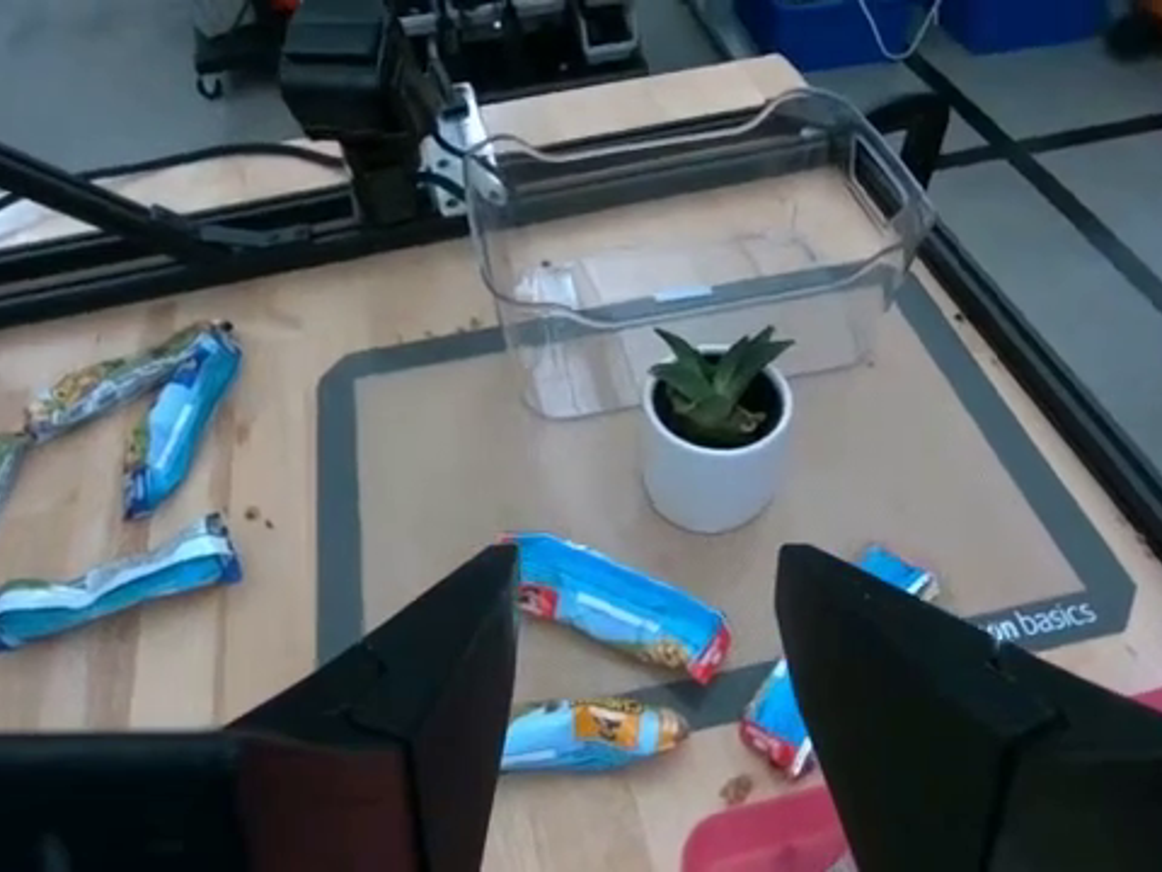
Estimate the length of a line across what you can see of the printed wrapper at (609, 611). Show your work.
Physical span ≈ 3.9 cm
Edges: (598, 641), (628, 567)
Apparent span = √((628 - 598)² + (641 - 567)²) = 80 px
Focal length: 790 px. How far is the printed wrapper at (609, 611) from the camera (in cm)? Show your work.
Distance from the camera = focal length × physical span / apparent span = 790 × 3.9 / 80 = 38.5 cm
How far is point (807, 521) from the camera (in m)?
0.44
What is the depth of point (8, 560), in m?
0.45
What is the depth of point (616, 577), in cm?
39.3
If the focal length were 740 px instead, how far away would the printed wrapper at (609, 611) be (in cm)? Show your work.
Distance from the camera = focal length × physical span / apparent span = 740 × 3.9 / 80 = 36.1 cm
